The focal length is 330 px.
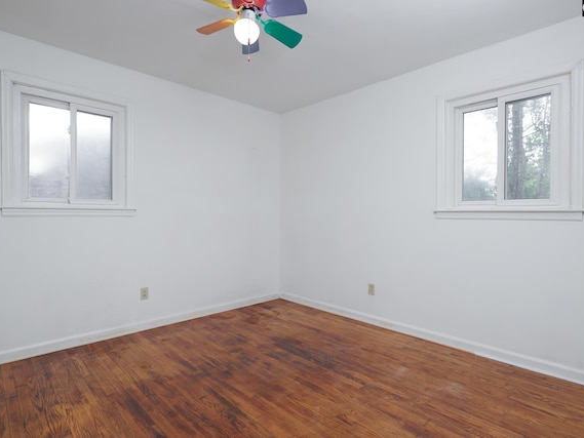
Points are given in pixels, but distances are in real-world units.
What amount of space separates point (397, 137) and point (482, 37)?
1.04m

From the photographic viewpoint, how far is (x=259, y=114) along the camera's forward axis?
4344 mm

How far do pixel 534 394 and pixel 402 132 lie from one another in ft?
7.66

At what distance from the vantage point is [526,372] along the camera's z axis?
2444mm

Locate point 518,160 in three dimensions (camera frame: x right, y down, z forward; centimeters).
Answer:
(182, -47, 268)

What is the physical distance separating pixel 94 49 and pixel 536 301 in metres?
4.07

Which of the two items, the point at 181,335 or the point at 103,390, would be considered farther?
the point at 181,335

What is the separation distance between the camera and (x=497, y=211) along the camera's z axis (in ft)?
8.75

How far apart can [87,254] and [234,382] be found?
1.77m

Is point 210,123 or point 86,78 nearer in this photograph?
point 86,78

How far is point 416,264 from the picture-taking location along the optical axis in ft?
10.5

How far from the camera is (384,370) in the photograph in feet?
8.01

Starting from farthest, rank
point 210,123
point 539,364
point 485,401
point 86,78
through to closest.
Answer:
point 210,123 > point 86,78 > point 539,364 > point 485,401

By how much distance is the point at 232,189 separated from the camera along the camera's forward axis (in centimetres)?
405

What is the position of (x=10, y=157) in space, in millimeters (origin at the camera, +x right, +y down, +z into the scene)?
(-2213, -484, 2544)

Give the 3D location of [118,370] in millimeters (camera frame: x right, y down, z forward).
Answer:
(-1275, 1116, 2392)

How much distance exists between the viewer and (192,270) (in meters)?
3.65

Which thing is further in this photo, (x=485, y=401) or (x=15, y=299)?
(x=15, y=299)

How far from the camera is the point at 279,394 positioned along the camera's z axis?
212cm

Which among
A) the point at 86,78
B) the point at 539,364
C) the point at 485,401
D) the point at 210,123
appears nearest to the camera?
the point at 485,401

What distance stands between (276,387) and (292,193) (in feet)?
8.78

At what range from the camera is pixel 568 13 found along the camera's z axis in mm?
2274

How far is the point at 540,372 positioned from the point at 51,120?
4.40 metres
